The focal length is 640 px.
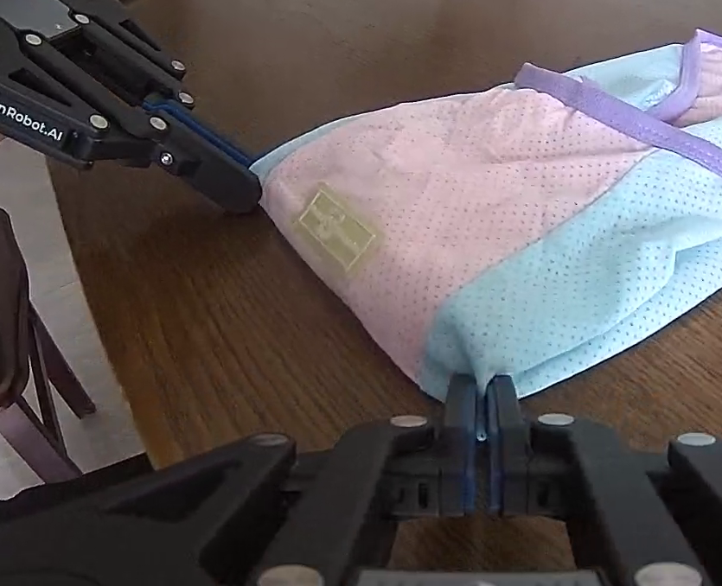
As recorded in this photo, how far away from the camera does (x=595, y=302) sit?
0.175 m

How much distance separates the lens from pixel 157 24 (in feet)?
1.627

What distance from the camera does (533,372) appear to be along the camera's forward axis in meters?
0.175

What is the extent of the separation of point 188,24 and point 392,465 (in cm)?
47.8

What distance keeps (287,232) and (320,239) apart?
0.022 meters

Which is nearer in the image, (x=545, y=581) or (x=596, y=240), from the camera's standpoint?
(x=545, y=581)

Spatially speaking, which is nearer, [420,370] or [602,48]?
[420,370]

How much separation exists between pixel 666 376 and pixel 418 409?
0.073 m

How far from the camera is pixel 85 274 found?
0.789 feet

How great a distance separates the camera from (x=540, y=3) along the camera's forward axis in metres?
0.453

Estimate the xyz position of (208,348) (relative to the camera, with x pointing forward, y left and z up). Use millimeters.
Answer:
(204, 49, -18)

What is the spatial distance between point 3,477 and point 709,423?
1.236 meters

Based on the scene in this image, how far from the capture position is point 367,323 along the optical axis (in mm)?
198

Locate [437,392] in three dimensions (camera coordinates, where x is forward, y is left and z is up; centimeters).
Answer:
(17.6, -2.1, -2.8)

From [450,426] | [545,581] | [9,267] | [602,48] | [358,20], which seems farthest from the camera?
[9,267]

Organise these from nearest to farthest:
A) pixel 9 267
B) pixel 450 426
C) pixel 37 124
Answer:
1. pixel 450 426
2. pixel 37 124
3. pixel 9 267

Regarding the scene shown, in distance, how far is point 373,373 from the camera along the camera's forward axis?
189mm

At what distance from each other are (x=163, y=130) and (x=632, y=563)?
21.5 centimetres

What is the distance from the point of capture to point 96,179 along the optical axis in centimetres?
29.7

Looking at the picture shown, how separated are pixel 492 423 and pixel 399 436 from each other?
0.026 m

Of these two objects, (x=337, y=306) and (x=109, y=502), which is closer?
(x=109, y=502)

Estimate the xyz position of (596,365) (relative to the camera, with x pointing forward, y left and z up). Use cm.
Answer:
(18.1, -6.8, -2.2)

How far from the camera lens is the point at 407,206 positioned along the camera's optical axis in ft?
0.687
